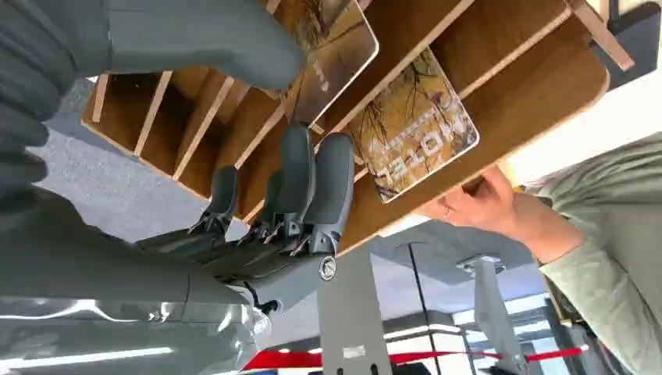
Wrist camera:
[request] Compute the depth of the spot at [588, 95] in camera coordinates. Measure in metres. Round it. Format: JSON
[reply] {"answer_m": 0.15}
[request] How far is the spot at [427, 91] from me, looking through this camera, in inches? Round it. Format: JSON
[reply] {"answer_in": 7}
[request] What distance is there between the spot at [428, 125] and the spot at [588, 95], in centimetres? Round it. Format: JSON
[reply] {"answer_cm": 7}
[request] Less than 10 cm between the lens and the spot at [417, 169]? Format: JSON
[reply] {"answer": false}
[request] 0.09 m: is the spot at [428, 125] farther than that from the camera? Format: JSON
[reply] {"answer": true}
